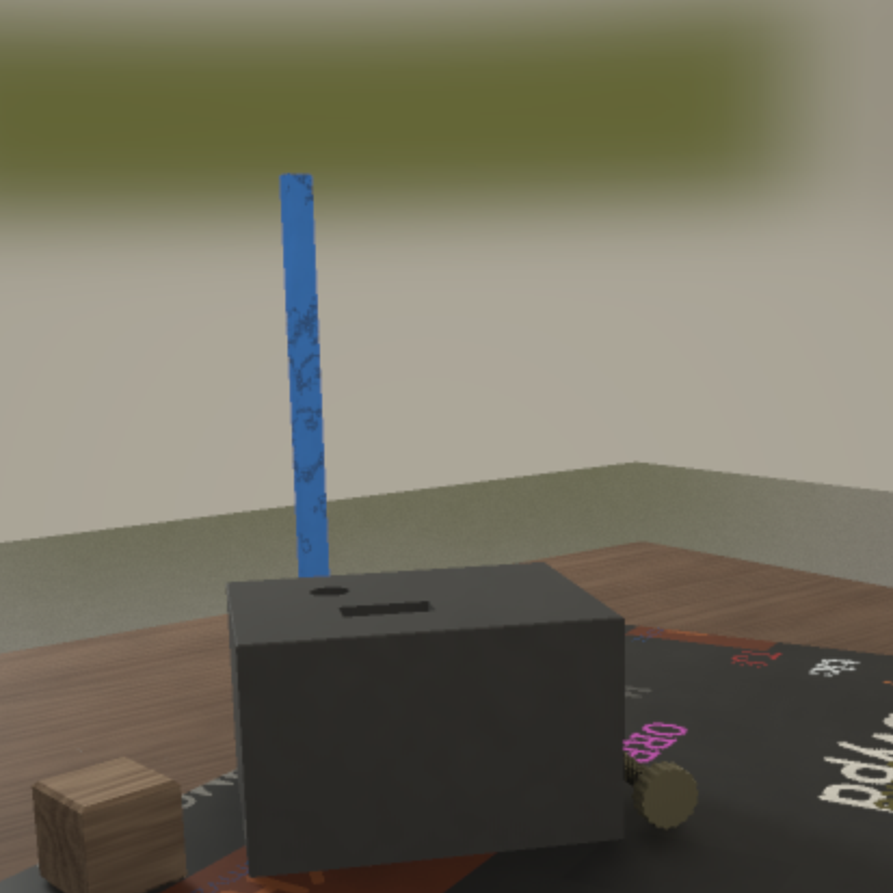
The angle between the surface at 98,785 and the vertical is 90 deg.
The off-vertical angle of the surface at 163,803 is 1 deg.
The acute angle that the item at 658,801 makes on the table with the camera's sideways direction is 70 deg.
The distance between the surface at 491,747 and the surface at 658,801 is 2 in.
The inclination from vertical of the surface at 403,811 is 0 deg.
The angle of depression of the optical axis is 6 deg.
